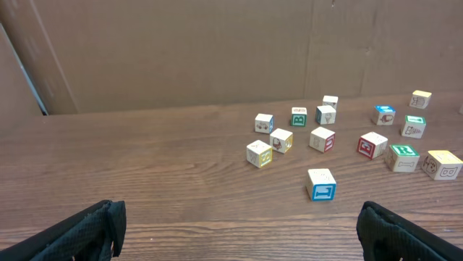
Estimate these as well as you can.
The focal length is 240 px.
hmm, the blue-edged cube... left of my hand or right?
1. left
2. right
2.
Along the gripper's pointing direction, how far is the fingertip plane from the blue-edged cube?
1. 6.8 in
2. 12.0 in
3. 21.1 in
1.
